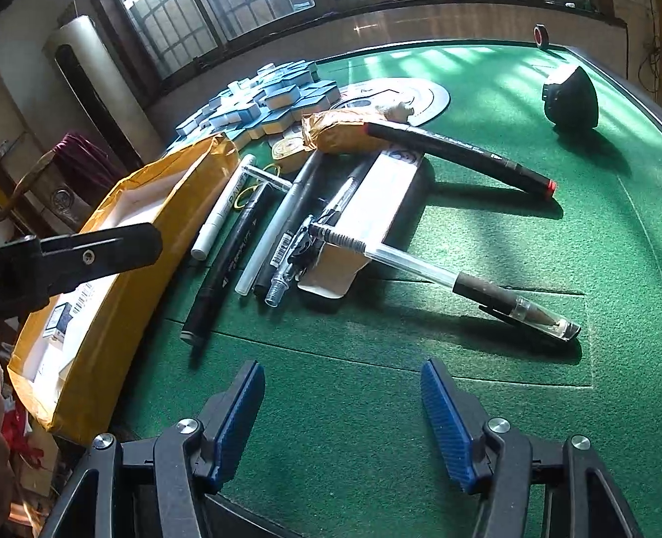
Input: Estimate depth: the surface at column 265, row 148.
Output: That's 0.346 meters.
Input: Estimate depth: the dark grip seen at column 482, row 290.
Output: That's 0.122 meters.
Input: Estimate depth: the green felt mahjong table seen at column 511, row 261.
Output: That's 0.143 meters.
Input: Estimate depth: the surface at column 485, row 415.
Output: That's 0.075 meters.
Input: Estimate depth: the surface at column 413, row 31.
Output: That's 1.006 meters.
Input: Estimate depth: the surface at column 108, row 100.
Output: That's 1.235 meters.
